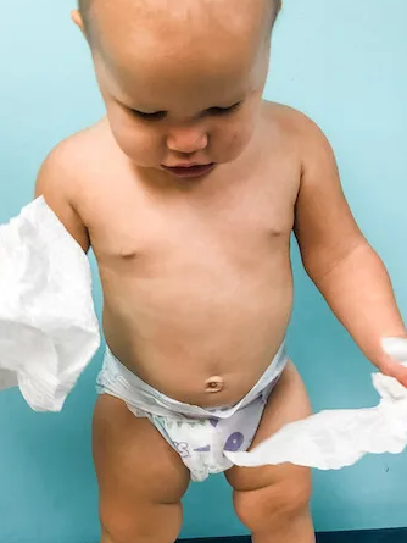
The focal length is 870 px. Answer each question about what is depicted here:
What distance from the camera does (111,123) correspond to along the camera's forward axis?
0.59 m

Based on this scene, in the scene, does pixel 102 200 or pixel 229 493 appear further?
pixel 229 493

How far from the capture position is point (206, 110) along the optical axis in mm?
559

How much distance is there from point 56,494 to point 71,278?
1.60ft

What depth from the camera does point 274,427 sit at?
74 centimetres

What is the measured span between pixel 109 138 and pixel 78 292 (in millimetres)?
157

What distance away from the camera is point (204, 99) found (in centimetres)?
54

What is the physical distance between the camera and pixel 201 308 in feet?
2.18

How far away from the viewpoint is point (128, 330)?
69 cm

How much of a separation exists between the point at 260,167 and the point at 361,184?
11.0 inches

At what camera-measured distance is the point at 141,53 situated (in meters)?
0.52

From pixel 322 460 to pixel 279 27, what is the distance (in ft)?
1.51

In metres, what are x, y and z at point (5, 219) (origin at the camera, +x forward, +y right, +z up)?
(0.89, -0.20, 0.05)

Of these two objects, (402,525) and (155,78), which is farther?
(402,525)

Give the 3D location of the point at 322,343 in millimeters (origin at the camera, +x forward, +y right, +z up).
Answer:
(965, 132, -80)

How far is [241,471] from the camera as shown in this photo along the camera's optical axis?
753 millimetres

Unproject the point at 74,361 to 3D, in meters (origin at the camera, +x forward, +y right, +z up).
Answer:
(0.57, -0.08, -0.06)

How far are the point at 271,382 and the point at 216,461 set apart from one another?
0.27 feet

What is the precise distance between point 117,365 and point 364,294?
214 millimetres

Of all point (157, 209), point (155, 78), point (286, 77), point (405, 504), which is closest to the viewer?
point (155, 78)

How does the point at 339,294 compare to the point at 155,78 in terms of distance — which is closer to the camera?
the point at 155,78

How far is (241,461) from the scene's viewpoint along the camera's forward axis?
0.63 metres

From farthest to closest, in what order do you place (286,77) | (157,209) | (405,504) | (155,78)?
(405,504) → (286,77) → (157,209) → (155,78)
